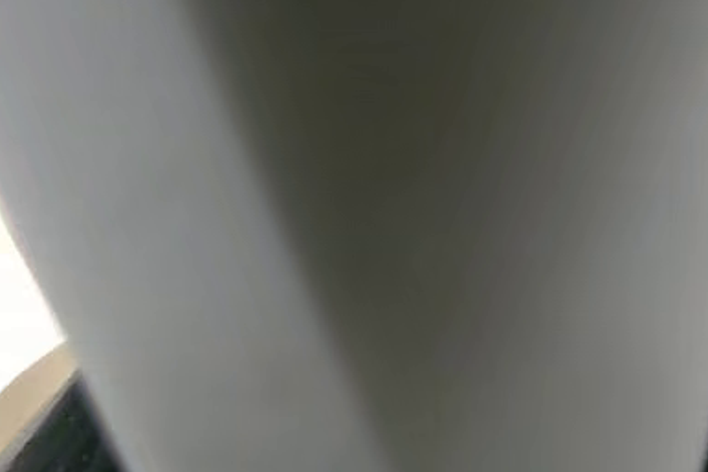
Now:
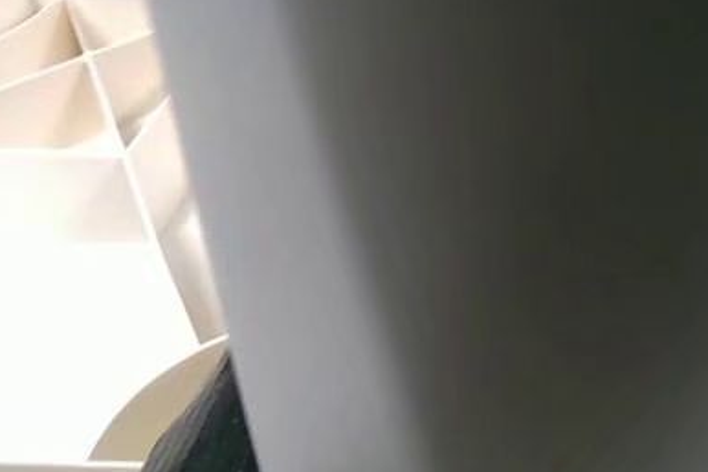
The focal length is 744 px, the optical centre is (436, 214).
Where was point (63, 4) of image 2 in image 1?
out of view
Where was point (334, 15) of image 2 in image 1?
out of view
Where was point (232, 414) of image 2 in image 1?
on the gripper
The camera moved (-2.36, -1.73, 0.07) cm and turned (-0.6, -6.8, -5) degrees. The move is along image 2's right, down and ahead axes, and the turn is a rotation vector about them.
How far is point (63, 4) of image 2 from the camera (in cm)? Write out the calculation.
Match in image 1: out of view, so can't triangulate
Depth by eye ≈ 40.7 cm
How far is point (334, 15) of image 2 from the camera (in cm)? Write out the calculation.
Match in image 1: out of view, so can't triangulate
Depth by eye ≈ 4.8 cm
